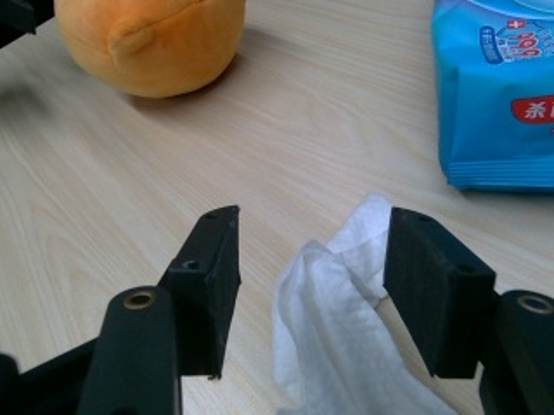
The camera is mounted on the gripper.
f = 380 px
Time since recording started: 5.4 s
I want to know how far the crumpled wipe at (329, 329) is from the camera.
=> around 14.6 centimeters
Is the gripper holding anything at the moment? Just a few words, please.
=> No, its jaws are open
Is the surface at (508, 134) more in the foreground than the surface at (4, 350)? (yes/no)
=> yes
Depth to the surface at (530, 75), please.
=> around 13.8 centimeters
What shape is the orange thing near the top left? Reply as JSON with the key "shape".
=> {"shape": "round"}
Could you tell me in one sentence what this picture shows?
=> Open black gripper jaws are on either side of a crumpled white cloth on a light wood-grain surface, with a round orange object and a blue packet further back.
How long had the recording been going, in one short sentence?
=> The recording had been going for 5.4 s.
